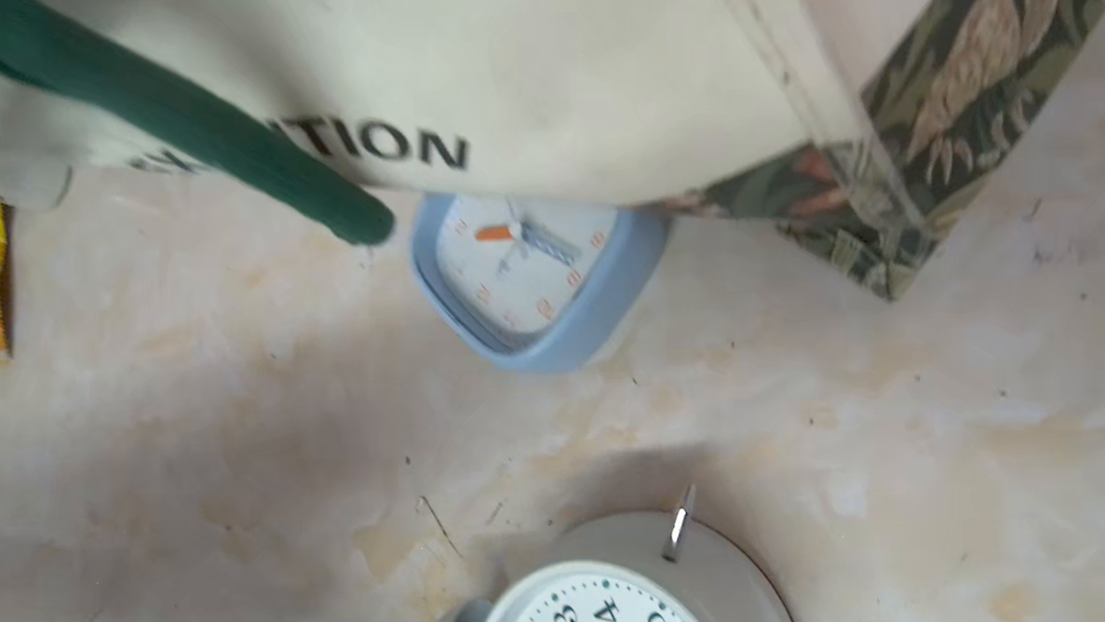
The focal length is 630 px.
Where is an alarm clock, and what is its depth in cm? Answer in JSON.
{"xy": [529, 272], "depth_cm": 25.7}
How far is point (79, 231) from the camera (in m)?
0.461
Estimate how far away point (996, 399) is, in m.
0.208
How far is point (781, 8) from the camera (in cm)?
11.3
